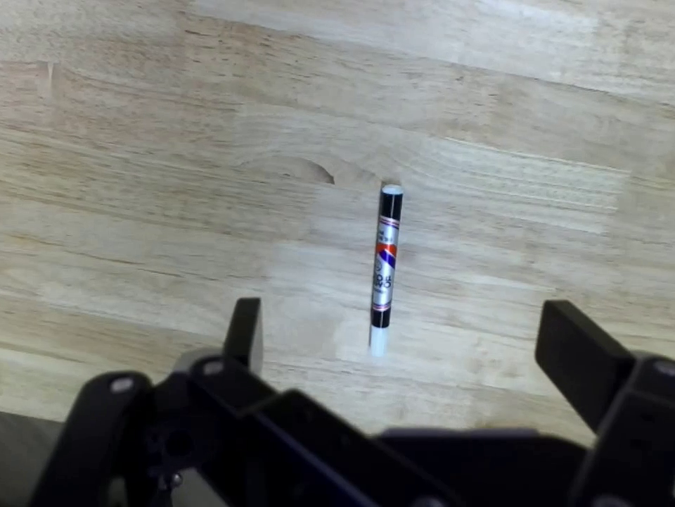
marker pixel ... [384, 261]
point [405, 74] observed depth ... 14.9 inches.
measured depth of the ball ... No ball in this image.
